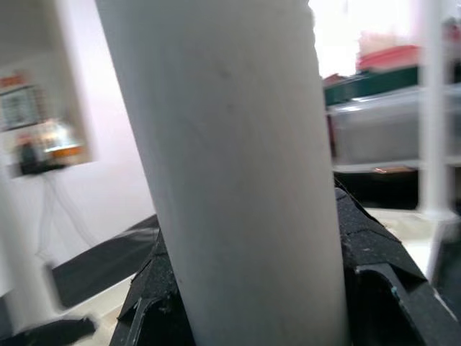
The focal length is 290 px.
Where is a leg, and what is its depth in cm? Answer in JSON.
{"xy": [230, 158], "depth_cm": 5.3}
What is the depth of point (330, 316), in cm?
5.8
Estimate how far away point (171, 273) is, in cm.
6.5
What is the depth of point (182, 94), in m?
0.051
